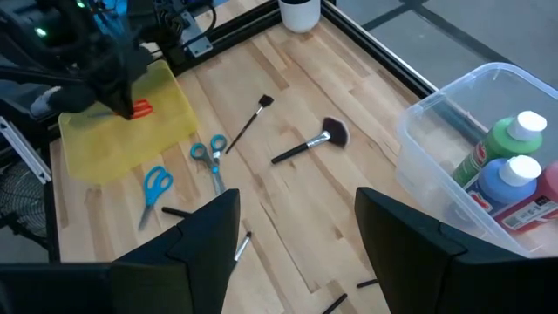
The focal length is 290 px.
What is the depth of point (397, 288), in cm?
8.3
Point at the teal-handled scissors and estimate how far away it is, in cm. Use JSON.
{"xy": [155, 186], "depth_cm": 54.4}
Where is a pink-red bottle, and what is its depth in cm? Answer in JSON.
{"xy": [534, 212], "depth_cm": 33.9}
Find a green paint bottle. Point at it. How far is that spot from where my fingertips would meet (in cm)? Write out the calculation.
Where the fingertips would meet: pixel (304, 204), depth ≈ 10.9 cm
Green paint bottle: pixel (512, 139), depth ≈ 32.6 cm
Forward = object depth − fingertip depth = 32.6 − 10.9 = 21.7 cm
Right of the fingertips ≈ 26.3 cm
Down from the fingertips ≈ -3.7 cm
Total distance = √(forward² + right² + down²) = √(21.7² + 26.3² + (-3.7)²) = 34.3 cm
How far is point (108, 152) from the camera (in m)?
0.61
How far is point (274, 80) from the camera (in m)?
0.63
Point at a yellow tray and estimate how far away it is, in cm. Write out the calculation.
Location: (111, 143)
Edge pixels: (66, 159), (182, 94)
Span in pixels = √((182 − 66)² + (159 − 94)²) = 133 px
Real span ≈ 26.0 cm
Distance from the camera = focal length × real span ÷ span in pixels = 290 × 26.0 ÷ 133 = 56.7 cm
